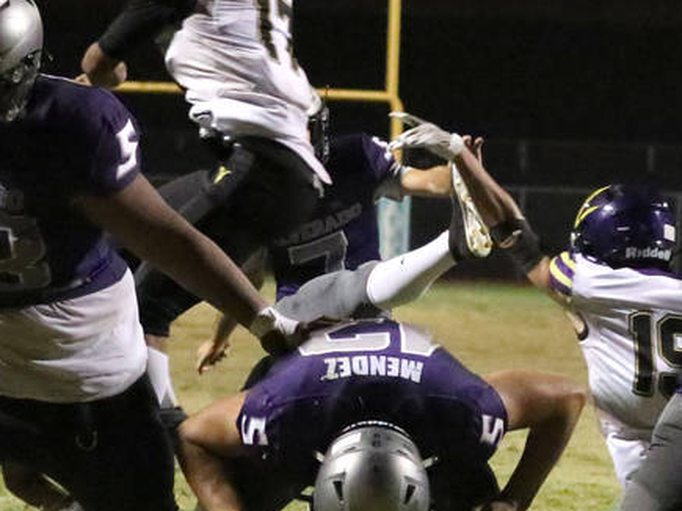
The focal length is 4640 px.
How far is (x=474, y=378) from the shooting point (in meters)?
10.0

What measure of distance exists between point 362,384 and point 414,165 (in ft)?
39.5

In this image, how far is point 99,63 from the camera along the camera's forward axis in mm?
14318

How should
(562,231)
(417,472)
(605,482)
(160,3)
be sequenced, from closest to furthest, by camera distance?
(417,472), (160,3), (605,482), (562,231)

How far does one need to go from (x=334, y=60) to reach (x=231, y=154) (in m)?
35.1

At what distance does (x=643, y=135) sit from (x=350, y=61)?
346 cm

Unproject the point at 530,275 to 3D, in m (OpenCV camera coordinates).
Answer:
(0.52, 0.05, 12.64)

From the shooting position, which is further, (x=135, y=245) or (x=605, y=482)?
(x=605, y=482)

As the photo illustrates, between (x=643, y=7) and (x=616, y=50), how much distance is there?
3.57 m

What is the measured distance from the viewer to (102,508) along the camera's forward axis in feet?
35.1

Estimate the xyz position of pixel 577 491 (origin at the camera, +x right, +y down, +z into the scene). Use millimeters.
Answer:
(1068, 1064, 20935)

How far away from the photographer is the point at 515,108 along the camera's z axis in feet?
170

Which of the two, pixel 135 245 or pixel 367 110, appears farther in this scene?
pixel 367 110

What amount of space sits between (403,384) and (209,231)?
5.30 meters

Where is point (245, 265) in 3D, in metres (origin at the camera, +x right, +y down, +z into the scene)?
(-0.32, 0.03, 15.73)

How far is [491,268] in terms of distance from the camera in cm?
4396

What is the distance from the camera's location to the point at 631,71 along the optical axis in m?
51.4

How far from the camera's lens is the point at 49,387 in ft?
34.1

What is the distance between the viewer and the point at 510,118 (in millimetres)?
51752

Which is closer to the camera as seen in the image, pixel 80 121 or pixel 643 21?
pixel 80 121

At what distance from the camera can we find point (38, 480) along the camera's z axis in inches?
573

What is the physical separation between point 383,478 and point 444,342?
2237 centimetres

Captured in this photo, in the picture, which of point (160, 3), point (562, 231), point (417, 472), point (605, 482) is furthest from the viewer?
point (562, 231)
